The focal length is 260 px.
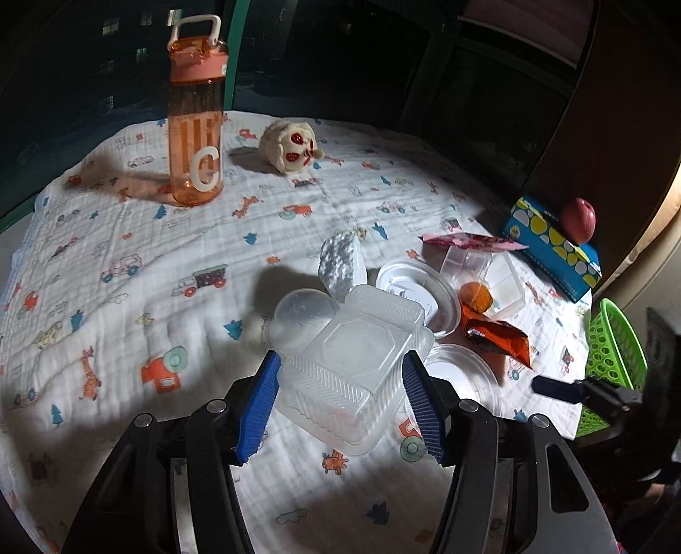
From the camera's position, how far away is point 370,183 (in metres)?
0.427

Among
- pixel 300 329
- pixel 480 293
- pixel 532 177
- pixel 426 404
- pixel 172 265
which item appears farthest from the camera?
pixel 532 177

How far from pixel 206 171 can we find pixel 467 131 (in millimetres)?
766

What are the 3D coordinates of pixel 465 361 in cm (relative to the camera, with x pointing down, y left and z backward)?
(7.1, -12.4, -23.2)

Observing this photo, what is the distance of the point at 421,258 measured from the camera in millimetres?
321

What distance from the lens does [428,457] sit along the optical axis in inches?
6.46

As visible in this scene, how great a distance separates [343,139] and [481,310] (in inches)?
20.15

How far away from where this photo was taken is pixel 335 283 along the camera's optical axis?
0.190m

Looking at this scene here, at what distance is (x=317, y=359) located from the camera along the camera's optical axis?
0.411ft

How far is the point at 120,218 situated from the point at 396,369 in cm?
36.3

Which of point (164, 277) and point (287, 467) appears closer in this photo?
point (287, 467)

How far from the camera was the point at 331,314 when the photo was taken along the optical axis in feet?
0.656

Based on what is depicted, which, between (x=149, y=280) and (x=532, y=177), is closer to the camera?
(x=149, y=280)

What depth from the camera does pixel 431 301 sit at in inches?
10.63

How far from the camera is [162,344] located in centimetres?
17.2

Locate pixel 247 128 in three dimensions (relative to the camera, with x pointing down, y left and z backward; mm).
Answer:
(-331, 189, -441)

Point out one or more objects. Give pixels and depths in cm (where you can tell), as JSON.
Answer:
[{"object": "apple", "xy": [577, 220]}, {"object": "skull toy", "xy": [292, 147], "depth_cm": 34.0}, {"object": "blue tissue box", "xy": [549, 247], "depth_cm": 36.3}, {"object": "clear plastic clamshell box", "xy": [353, 362]}, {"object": "clear dome lid", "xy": [302, 315]}, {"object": "orange water bottle", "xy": [196, 128]}]

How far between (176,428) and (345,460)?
0.420ft
